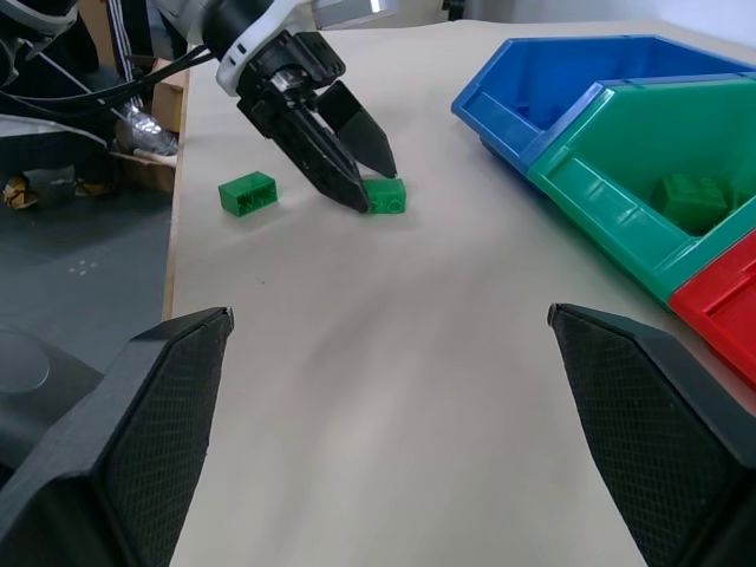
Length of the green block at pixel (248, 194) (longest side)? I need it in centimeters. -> About 3.4 centimeters
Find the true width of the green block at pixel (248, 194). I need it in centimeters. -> About 2.2 centimeters
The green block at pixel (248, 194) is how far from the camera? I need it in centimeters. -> About 28.1 centimeters
